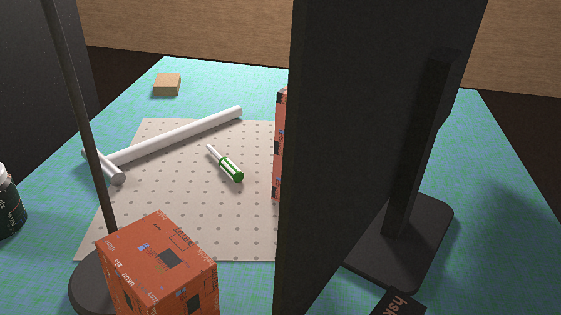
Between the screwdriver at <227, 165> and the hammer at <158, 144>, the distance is 15.0cm.
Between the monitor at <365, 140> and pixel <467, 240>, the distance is 35.3cm.
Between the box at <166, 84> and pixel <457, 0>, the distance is 68.2cm.
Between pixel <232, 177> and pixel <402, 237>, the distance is 28.9cm.
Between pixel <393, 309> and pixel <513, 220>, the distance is 37.0cm.
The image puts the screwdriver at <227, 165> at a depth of 68.5cm.
